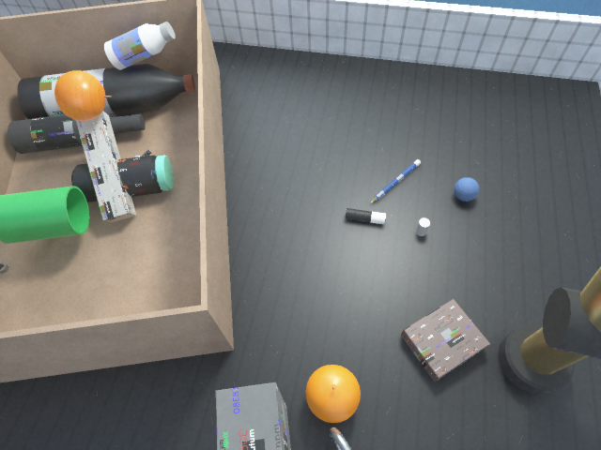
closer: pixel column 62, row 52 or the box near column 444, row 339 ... The box near column 444, row 339.
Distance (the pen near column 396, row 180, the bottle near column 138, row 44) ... 20 inches.
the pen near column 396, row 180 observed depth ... 30 inches.
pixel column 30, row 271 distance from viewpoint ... 28 inches.
